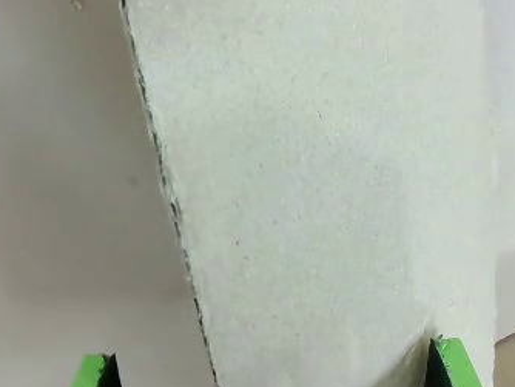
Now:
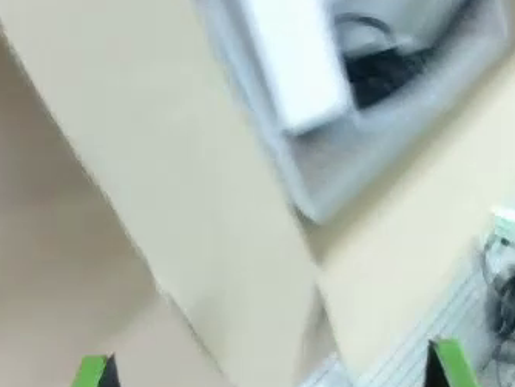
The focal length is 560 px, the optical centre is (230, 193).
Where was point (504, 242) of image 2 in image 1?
out of view
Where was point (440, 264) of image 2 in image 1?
out of view
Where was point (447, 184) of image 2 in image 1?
out of view
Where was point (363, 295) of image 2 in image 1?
out of view
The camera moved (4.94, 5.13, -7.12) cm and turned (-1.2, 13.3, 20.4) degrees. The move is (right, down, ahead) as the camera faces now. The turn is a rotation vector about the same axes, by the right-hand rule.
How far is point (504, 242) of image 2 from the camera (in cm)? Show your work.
In image 1: out of view, so can't triangulate
Estimated depth ≈ 87.4 cm
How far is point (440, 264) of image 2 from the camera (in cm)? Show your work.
In image 1: out of view, so can't triangulate
Estimated depth ≈ 42.2 cm
